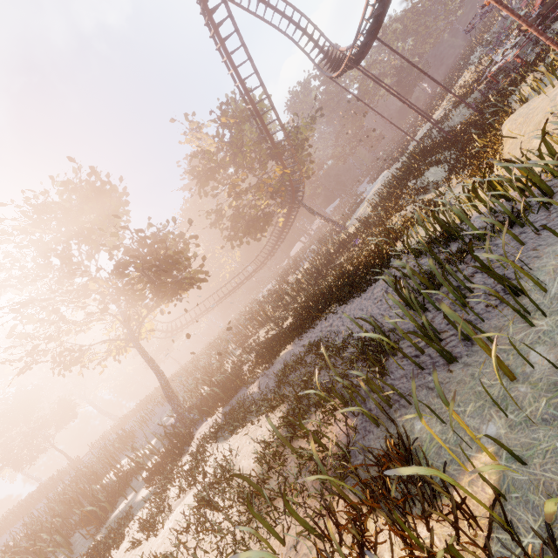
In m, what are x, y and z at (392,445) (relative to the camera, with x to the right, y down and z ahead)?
(1.34, 1.96, 3.28)

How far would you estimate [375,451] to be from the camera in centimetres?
385

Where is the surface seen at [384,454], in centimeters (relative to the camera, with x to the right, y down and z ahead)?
(132, 219, 347)

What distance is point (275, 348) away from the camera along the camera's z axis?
12250 mm

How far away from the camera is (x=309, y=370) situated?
26.4ft

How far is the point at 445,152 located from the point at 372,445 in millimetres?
20304

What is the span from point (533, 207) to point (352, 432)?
5.37 m

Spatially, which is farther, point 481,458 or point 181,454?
point 181,454

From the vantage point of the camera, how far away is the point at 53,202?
14531 millimetres

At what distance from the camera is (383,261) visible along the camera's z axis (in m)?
9.71

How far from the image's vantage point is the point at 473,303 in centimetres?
455

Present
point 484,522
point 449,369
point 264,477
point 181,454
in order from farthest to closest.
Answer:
point 181,454 > point 264,477 > point 449,369 > point 484,522

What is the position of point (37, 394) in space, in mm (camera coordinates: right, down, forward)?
(-32321, 15489, 37406)

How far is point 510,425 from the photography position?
2721mm

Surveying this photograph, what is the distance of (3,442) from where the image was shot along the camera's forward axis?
111 ft

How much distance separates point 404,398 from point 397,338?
1.52 meters

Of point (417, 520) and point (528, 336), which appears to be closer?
point (417, 520)

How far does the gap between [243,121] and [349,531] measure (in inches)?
1274

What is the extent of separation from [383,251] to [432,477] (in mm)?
8735

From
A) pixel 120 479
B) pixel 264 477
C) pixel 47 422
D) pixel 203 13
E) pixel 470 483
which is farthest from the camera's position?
pixel 47 422

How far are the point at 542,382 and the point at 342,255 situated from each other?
1923 cm

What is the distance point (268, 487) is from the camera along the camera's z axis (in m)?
5.20

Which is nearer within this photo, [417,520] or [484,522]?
[484,522]
